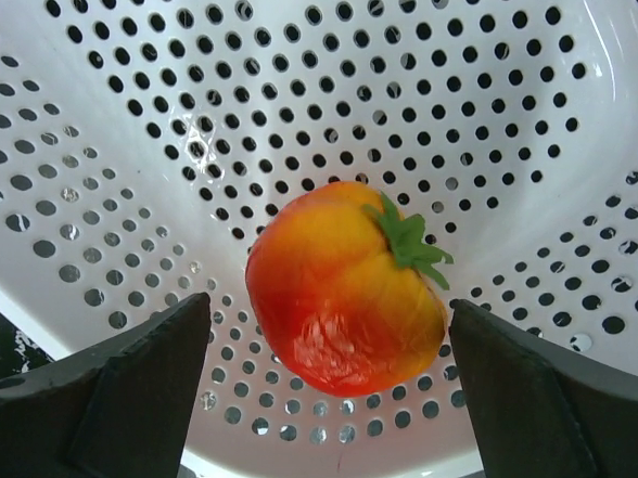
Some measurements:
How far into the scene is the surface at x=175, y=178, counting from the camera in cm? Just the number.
19.8
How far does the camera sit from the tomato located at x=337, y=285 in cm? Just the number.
13.3
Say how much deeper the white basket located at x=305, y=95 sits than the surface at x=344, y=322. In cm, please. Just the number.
4.9
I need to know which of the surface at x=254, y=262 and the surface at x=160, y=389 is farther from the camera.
surface at x=254, y=262
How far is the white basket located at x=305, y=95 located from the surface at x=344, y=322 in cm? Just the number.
10.0
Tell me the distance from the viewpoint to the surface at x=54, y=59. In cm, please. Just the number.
18.2
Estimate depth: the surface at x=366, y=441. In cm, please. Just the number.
15.9
